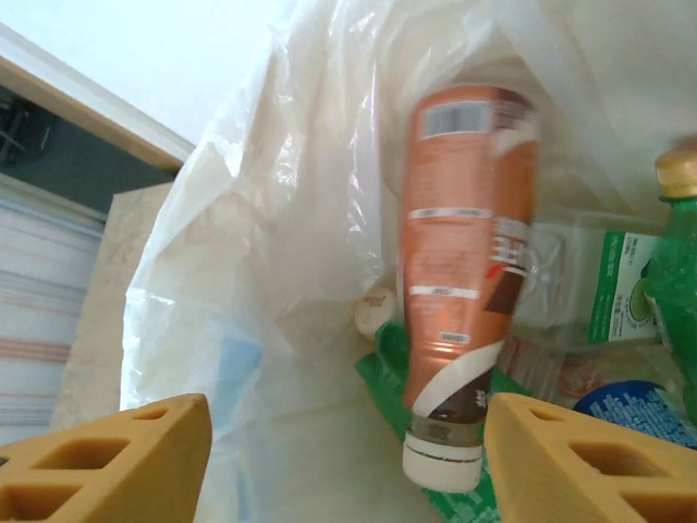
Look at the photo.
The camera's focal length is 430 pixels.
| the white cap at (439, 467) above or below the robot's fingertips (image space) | below |
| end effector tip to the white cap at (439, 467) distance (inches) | 3 |
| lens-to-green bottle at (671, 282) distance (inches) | 8 |
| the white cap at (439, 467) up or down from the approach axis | down |
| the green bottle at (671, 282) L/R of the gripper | right |
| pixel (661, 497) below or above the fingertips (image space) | below |
